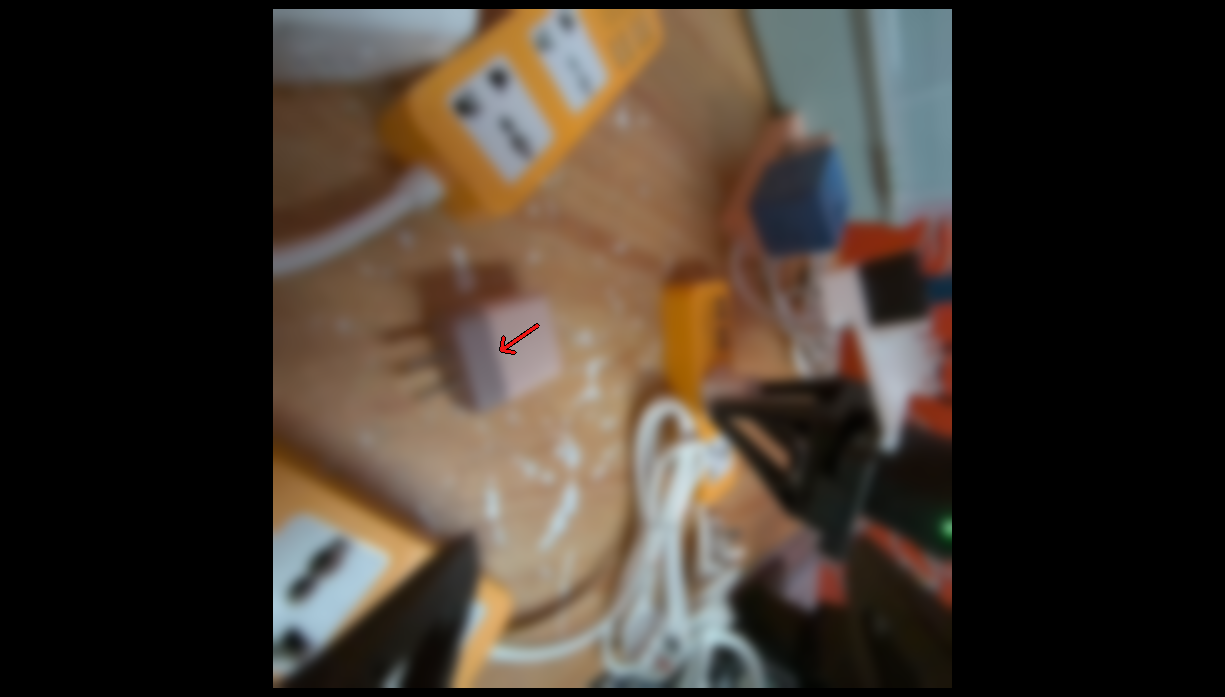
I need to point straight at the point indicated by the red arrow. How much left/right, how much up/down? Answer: left: 6.5 cm and up: 1.2 cm
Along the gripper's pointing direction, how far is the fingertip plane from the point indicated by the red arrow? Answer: 7.8 cm
